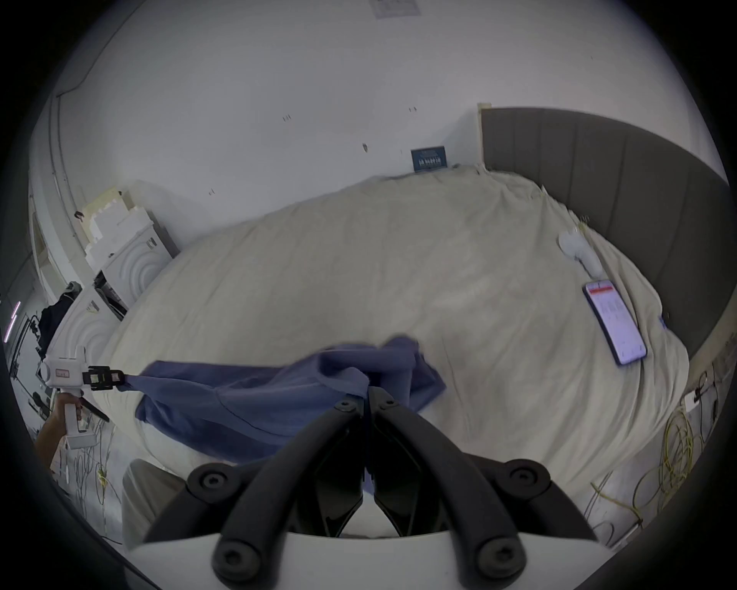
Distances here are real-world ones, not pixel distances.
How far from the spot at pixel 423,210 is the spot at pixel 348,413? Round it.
58 cm
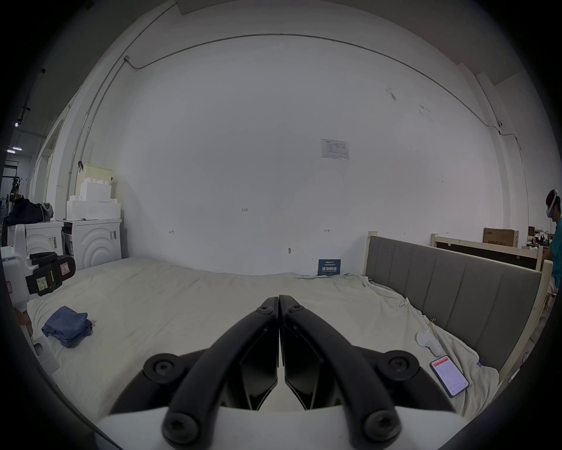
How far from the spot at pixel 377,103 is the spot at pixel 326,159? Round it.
89 cm
